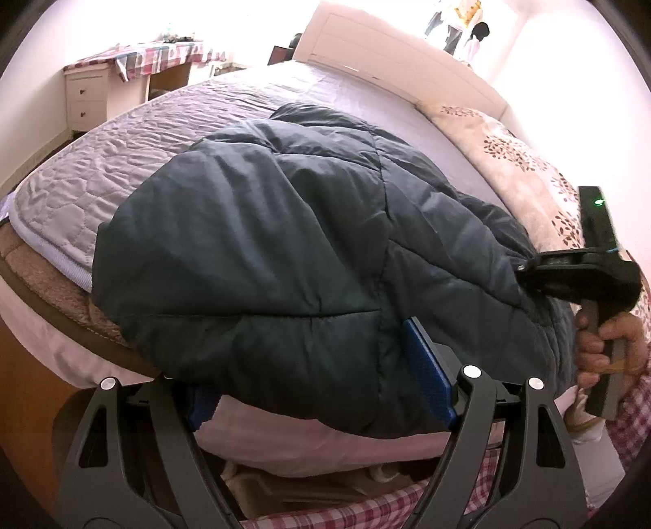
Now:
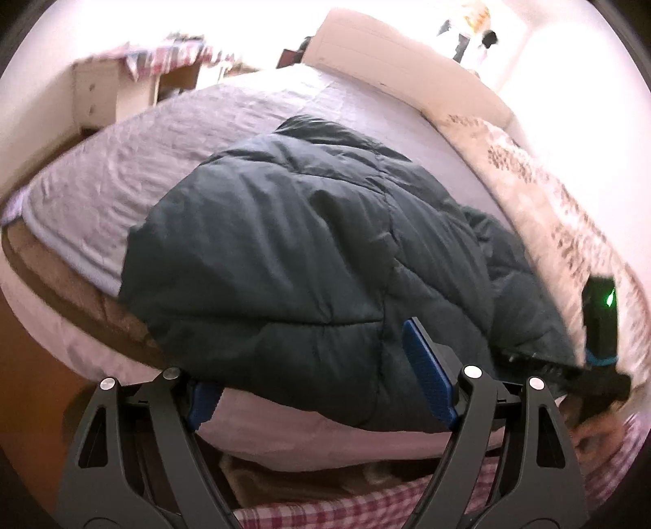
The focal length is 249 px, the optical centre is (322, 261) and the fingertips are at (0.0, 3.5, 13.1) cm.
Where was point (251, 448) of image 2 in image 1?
[255, 456]
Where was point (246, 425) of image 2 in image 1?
[249, 432]
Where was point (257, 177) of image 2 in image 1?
[234, 158]
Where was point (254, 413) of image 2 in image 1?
[256, 419]
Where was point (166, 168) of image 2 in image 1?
[154, 161]
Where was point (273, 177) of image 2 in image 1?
[252, 157]
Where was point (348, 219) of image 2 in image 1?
[336, 199]
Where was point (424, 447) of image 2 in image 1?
[432, 447]
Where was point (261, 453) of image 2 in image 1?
[266, 461]
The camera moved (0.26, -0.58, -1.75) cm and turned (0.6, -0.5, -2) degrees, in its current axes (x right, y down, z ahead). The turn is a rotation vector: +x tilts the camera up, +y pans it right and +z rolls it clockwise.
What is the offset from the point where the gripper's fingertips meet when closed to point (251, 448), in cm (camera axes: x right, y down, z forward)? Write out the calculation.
Same point in image 1: (255, 456)
Lens distortion: too large to triangulate
Estimated depth ~ 14.7 cm
Right of the camera ~ -5.5 cm
Down from the camera ~ 14.6 cm
From the fingertips = (right, down, depth) - fingertips = (-5.5, 14.6, 14.7) - (0.0, 3.5, 13.1) = (-5.5, 11.1, 1.6) cm
Would closing now pinch that exact spot? no
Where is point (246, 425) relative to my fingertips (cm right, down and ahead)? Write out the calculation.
Same point in image 1: (249, 432)
Lens distortion: too large to triangulate
Estimated depth ~ 14.4 cm
Right of the camera ~ -5.4 cm
Down from the camera ~ 11.7 cm
From the fingertips = (right, down, depth) - fingertips = (-5.4, 11.7, 14.4) - (0.0, 3.5, 13.1) = (-5.4, 8.2, 1.3) cm
Would closing now pinch that exact spot? no
